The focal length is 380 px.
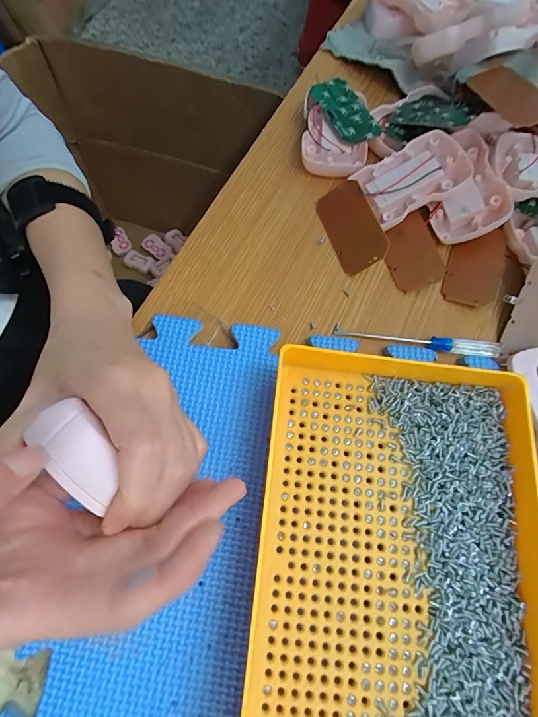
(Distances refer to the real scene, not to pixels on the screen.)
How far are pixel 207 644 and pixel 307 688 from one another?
0.181ft

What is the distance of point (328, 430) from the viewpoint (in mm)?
232

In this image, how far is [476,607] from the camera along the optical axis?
199 millimetres

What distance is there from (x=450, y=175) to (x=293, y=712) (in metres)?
0.36

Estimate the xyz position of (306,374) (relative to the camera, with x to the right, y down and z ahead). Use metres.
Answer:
(0.024, 0.010, 0.243)

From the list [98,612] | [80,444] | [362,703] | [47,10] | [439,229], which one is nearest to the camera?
[98,612]

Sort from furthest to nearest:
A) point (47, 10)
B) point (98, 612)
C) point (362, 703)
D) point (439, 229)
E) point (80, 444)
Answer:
point (47, 10)
point (439, 229)
point (362, 703)
point (80, 444)
point (98, 612)

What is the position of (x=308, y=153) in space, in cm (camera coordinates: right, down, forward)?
(3.3, -17.2, 31.6)

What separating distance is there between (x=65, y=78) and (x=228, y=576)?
36.68 inches

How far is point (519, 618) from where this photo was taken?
19.6 centimetres

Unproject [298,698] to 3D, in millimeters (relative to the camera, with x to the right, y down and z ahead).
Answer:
(15, 169, 187)

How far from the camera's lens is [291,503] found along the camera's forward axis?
8.52 inches

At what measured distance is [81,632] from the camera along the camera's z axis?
12.3cm

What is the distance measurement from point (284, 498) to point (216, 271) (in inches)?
6.75

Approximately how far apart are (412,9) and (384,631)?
1.617ft

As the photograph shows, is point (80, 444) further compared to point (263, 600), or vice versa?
point (263, 600)

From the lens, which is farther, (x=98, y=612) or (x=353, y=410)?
(x=353, y=410)

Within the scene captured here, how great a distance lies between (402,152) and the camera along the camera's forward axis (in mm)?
300

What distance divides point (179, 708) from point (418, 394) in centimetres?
21.4

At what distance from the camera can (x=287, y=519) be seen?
0.701 ft

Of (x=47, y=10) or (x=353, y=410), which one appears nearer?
(x=353, y=410)

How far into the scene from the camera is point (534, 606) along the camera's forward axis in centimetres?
19.7

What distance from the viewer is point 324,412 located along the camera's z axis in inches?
9.27
